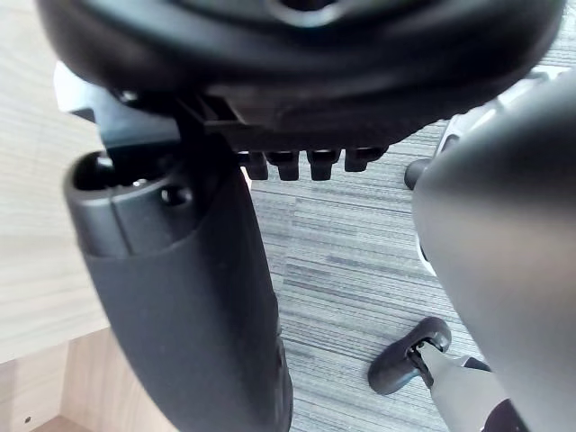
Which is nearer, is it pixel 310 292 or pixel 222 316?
pixel 222 316

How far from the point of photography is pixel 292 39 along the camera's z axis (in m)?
0.04

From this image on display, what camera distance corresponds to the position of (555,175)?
0.285ft

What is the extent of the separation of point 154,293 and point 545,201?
117mm

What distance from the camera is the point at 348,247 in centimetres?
58.1

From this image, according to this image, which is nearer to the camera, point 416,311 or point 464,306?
point 464,306

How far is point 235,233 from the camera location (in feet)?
0.21

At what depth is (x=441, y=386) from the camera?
1.264 ft

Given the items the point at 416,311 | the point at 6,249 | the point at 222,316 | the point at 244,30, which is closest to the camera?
the point at 244,30

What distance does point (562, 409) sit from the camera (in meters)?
0.09

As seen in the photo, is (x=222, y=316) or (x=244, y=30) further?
(x=222, y=316)

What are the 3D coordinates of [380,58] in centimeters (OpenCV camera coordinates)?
(1.3, -2.5, 4.2)

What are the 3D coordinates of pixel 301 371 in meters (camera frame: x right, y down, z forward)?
(0.016, 0.328, 0.589)

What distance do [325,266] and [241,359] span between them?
0.53 metres

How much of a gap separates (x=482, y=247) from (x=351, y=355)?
1.756ft

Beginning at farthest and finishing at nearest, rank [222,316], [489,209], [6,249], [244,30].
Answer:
[6,249]
[489,209]
[222,316]
[244,30]

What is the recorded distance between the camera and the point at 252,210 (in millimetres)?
78

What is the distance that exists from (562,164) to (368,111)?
0.258ft

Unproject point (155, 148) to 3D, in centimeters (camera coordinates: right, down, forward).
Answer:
(-2.7, -1.4, 5.2)

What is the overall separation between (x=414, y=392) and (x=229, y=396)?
0.61 meters

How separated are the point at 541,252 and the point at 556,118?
4.8 cm

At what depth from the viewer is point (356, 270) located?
0.57 meters

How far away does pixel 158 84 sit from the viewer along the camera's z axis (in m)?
0.05
